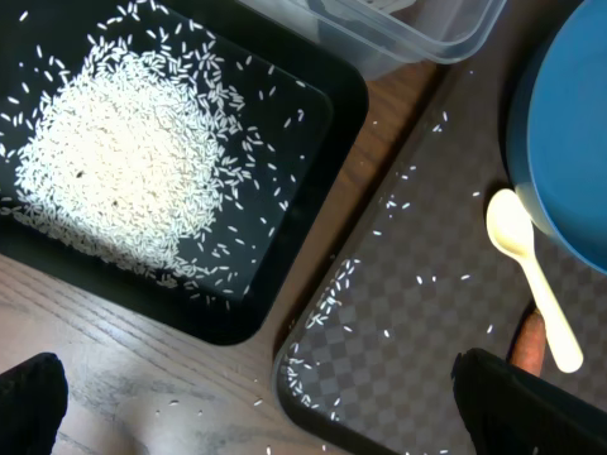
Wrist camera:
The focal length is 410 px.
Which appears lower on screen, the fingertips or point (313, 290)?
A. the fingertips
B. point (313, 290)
A

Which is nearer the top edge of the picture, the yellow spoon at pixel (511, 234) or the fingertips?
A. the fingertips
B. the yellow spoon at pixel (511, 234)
B

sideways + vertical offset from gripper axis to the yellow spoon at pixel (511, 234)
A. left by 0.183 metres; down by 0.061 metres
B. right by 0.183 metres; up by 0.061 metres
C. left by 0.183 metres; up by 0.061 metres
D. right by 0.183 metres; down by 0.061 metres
D

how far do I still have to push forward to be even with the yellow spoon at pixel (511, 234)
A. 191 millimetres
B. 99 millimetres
A

